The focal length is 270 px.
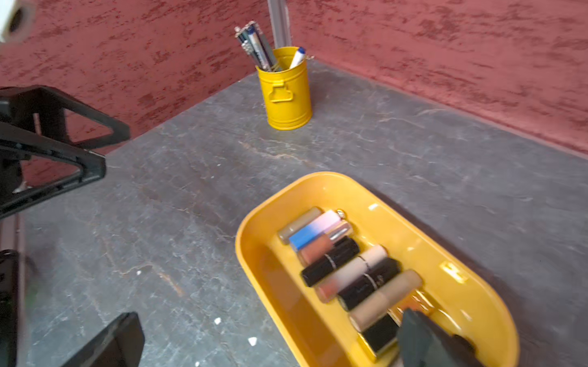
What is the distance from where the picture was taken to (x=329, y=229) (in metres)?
0.362

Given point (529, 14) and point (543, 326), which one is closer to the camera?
point (543, 326)

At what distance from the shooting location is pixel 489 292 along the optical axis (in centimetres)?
24.7

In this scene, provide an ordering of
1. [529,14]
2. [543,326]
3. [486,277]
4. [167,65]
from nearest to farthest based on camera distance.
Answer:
[543,326] < [486,277] < [529,14] < [167,65]

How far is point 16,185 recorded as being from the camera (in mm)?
195

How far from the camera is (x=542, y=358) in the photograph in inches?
10.82

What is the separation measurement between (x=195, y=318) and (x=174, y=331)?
2.7 cm

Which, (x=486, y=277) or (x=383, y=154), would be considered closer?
(x=486, y=277)

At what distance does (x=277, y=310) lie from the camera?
270 millimetres

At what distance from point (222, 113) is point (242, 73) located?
223mm

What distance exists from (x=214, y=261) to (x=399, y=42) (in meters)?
0.512

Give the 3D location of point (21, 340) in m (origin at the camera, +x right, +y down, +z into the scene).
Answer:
(-0.354, 0.191, 0.329)

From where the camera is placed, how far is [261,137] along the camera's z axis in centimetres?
53.9

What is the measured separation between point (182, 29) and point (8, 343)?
2.025ft

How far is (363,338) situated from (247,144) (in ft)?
1.200

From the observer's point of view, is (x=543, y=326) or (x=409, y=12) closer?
(x=543, y=326)

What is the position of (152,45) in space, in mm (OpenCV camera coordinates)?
(-326, -297, 590)

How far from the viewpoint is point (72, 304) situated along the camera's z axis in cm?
35.4

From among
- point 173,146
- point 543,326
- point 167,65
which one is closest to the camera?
point 543,326

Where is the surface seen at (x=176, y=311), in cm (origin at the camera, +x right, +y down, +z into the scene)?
(-14.7, 14.8, 33.5)

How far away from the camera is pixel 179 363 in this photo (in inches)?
11.71

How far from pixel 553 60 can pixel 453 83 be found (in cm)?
13.6

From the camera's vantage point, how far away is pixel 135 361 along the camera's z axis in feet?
0.294
